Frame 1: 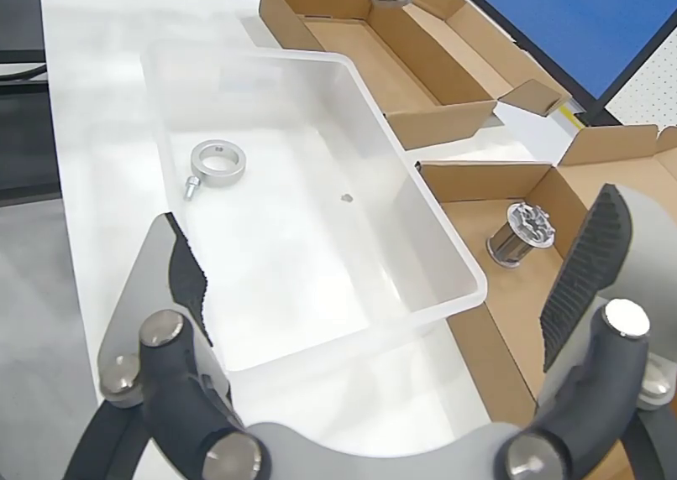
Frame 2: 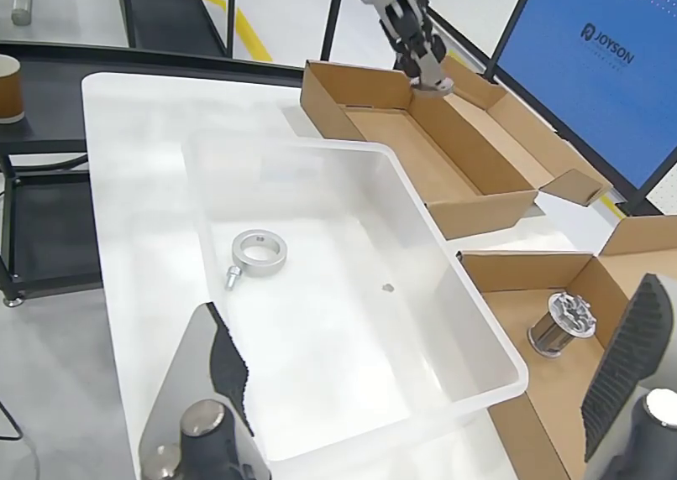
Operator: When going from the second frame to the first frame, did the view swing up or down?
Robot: down
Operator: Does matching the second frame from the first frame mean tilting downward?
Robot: no
